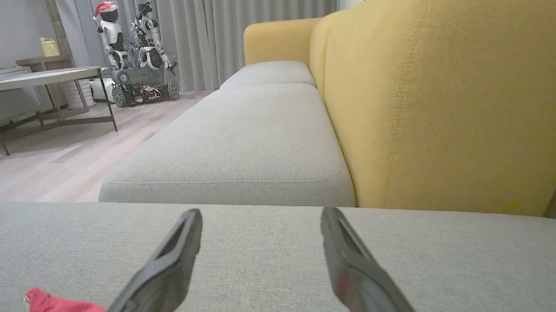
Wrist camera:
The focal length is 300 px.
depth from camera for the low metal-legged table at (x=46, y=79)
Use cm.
Approx. 179.5 centimetres
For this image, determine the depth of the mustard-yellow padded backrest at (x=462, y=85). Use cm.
Approx. 44.6 centimetres
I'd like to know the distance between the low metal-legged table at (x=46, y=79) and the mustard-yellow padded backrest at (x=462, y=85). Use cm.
Approx. 219.8 centimetres
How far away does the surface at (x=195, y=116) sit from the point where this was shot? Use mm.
Approx. 957 millimetres
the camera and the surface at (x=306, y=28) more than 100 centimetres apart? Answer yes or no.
Yes
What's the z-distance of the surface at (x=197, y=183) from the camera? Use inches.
Approx. 23.3 inches
